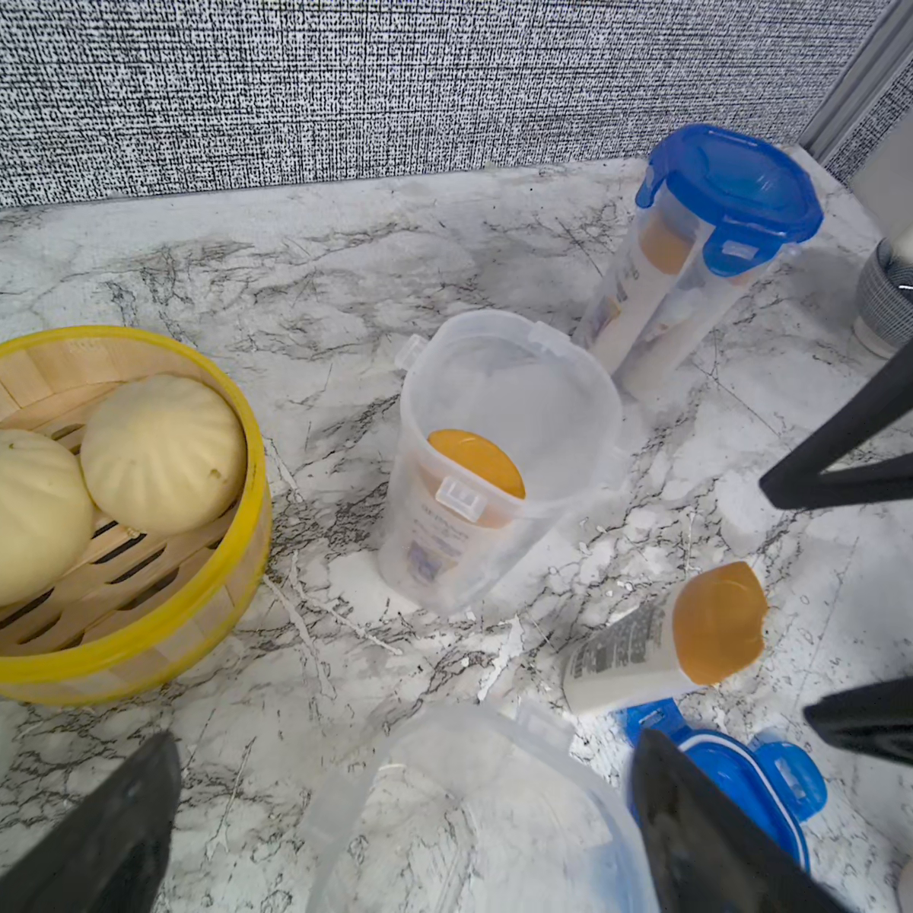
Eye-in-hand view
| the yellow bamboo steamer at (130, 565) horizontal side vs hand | Left |
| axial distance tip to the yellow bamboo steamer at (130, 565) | 0.131 m |
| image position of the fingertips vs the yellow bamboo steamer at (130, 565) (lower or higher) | Lower |
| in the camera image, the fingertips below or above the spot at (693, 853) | Above |
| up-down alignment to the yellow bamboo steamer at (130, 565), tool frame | 0.060 m down |
